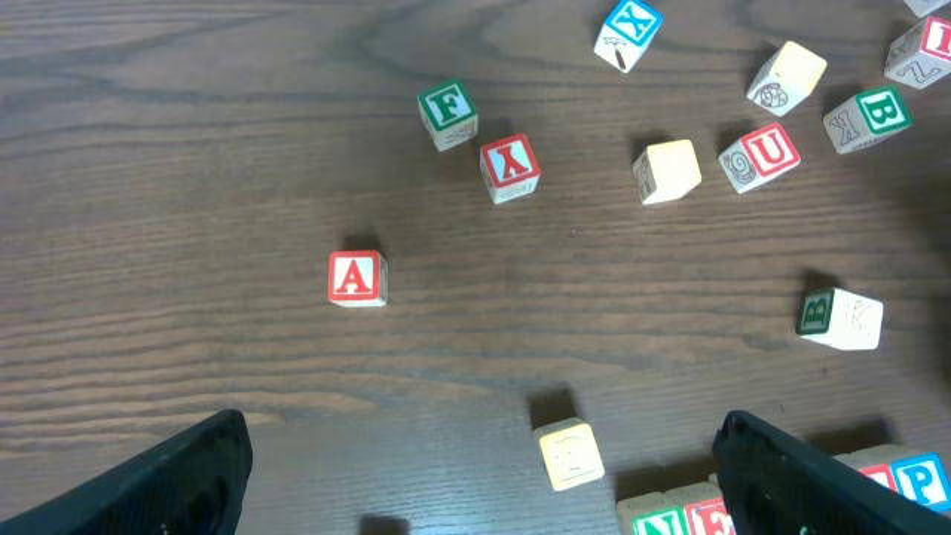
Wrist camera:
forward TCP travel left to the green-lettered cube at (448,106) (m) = 0.255
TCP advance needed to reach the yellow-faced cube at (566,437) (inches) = 5.2
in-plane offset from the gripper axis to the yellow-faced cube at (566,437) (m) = 0.050 to the right; 0.134 down
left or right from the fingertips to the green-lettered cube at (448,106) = left
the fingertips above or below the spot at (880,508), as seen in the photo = above
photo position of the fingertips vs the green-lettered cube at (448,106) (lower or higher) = lower
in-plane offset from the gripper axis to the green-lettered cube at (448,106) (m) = 0.020 to the left; 0.029 up
